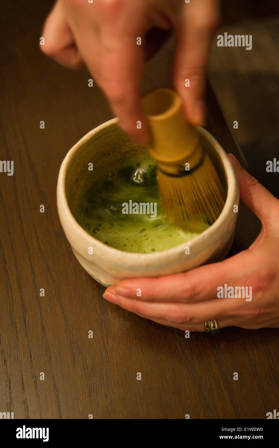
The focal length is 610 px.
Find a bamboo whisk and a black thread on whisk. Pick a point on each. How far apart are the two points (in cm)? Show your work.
Bamboo whisk: pixel (182, 165), depth ~ 38.7 cm
Black thread on whisk: pixel (184, 171), depth ~ 39.2 cm
Gap across the image ~ 0.4 cm
Depth gap = 39.2 - 38.7 = 0.5 cm
Distance = sqrt(gap across the image**2 + depth gap**2) = sqrt(0.4**2 + 0.5**2) = 0.6 cm
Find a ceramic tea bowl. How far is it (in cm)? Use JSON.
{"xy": [129, 263], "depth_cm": 37.3}
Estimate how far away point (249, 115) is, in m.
0.570
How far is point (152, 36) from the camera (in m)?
0.416
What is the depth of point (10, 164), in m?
0.527
